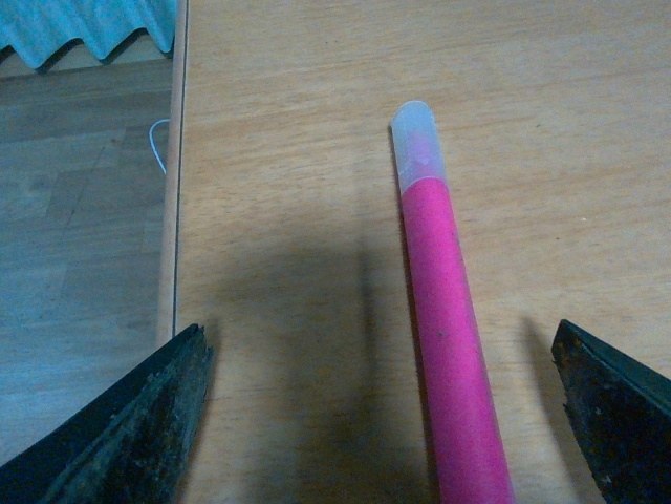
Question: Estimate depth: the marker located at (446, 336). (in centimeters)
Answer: 10.5 cm

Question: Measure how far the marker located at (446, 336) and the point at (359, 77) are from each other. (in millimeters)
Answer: 128 mm

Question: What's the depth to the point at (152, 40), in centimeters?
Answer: 103.0 cm

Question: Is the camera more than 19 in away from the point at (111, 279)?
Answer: yes

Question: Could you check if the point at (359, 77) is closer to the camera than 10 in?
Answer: yes

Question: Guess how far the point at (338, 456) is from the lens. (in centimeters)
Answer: 10.5 cm

